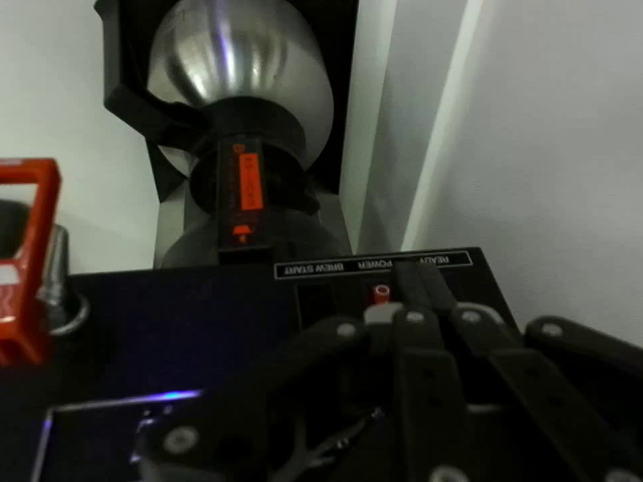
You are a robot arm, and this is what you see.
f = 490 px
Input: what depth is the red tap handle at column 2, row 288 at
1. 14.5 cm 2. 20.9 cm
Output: 1
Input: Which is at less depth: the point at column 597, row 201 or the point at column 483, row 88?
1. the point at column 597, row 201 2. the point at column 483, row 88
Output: 1
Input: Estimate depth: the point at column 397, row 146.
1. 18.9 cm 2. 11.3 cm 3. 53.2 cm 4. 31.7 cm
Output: 3
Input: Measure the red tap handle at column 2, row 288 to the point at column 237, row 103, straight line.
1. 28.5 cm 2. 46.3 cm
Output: 1
